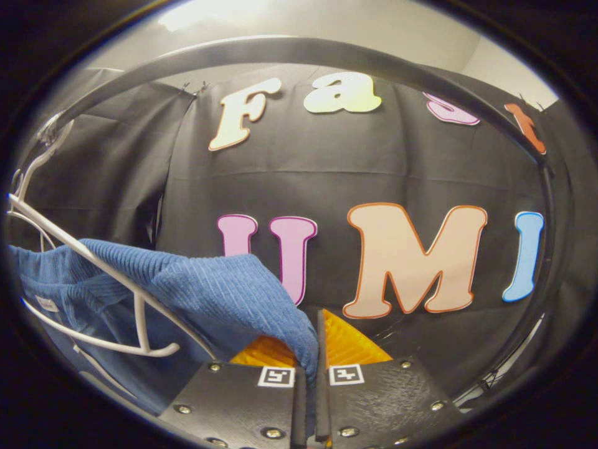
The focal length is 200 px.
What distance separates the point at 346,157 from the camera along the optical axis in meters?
0.471

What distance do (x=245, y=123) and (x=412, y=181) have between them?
0.572 metres

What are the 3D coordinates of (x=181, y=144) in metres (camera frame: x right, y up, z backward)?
(-0.525, 0.404, -0.706)

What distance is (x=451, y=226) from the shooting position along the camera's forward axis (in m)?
0.361

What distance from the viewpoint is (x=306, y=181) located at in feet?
1.638

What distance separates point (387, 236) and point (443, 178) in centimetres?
22.7

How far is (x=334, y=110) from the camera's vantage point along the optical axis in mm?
497

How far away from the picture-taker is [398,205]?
39.3cm

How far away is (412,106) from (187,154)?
829 millimetres

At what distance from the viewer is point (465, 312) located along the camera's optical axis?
13.14 inches

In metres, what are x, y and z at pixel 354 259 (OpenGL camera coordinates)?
(0.128, -0.090, -0.439)

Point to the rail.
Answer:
[307, 47]

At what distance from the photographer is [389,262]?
404 millimetres

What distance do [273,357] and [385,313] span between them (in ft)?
1.426

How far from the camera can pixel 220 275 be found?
10.3 centimetres

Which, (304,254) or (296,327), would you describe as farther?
(304,254)

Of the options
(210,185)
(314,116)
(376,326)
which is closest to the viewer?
(376,326)

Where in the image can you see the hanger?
(140, 321)

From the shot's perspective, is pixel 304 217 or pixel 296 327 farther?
pixel 304 217

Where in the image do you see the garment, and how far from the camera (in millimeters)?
(207,287), 96 millimeters
